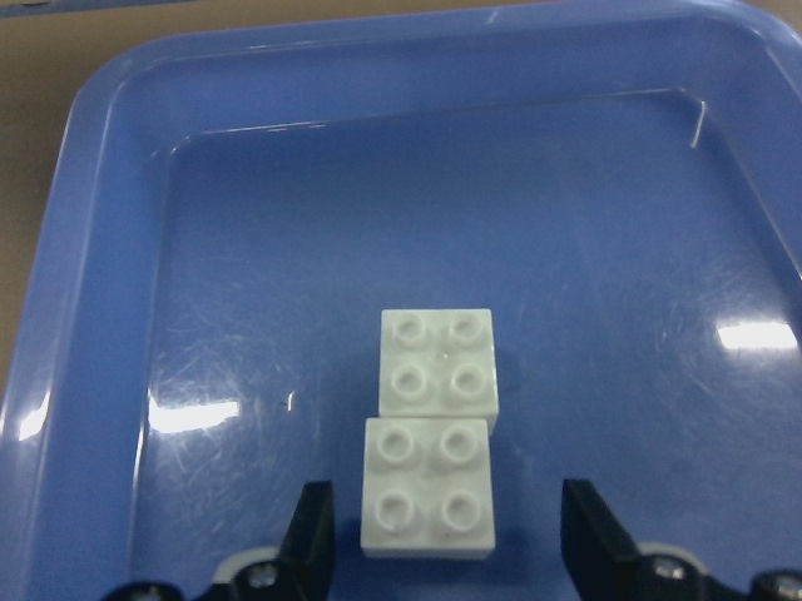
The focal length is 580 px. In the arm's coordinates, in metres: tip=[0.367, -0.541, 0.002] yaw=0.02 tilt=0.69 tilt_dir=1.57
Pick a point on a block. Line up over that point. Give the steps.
Block: at (427, 493)
Spot straight below the gripper: (446, 510)
Error right in the picture ≈ -0.006 m
Error up in the picture ≈ -0.001 m
Picture right, in the arm's axes = (cos(yaw), sin(yaw)) = (cos(0.02), sin(0.02)) = (1.000, 0.020)
Picture up, in the arm's axes = (-sin(yaw), cos(yaw)) = (-0.020, 1.000)
Move = error right × picture right + error up × picture up = -0.006 × (1.000, 0.020) + (-0.001) × (-0.020, 1.000) = (-0.006, -0.001) m
New position = tip + move = (0.367, -0.541) + (-0.006, -0.001) = (0.361, -0.542) m
Distance to move = √((-0.006)² + (-0.001)²) = 0.006 m
Already lined up (within 0.02 m)? 0.006 < 0.02, so yes
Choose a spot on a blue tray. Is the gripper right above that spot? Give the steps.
Blue tray: at (578, 169)
Spot straight below the gripper: (446, 510)
Error right in the picture ≈ 0.057 m
Error up in the picture ≈ 0.124 m
Picture right, in the arm's axes = (cos(yaw), sin(yaw)) = (cos(0.02), sin(0.02)) = (1.000, 0.020)
Picture up, in the arm's axes = (-sin(yaw), cos(yaw)) = (-0.020, 1.000)
Move = error right × picture right + error up × picture up = 0.057 × (1.000, 0.020) + 0.124 × (-0.020, 1.000) = (0.055, 0.125) m
New position = tip + move = (0.367, -0.541) + (0.055, 0.125) = (0.422, -0.416) m
Distance to move = √(0.055² + 0.125²) = 0.137 m
Lined up (within 0.02 m)? 0.137 ≥ 0.02, so no
